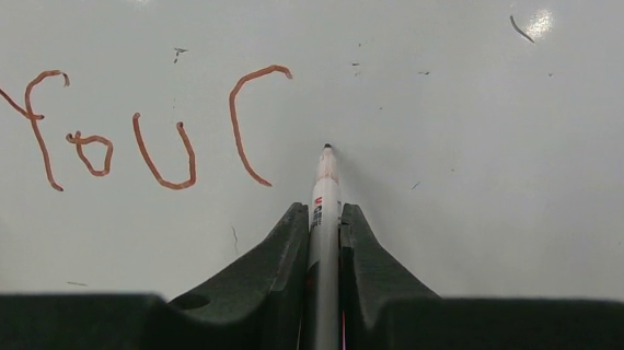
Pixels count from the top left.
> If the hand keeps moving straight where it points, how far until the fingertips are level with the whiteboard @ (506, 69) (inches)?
2 inches from the fingertips.
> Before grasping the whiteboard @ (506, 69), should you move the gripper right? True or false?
True
